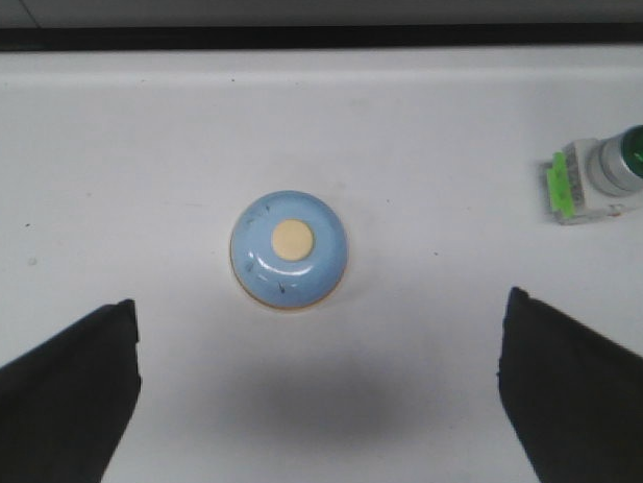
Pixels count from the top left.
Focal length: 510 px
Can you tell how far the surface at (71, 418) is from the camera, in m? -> 0.084 m.
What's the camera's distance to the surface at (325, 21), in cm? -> 29.3 cm.
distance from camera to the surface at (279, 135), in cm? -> 29.2 cm.
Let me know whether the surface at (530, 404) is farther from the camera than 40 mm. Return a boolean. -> True
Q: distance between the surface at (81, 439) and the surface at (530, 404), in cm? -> 8.0 cm.
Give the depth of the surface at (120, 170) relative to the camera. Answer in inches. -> 10.9 in.
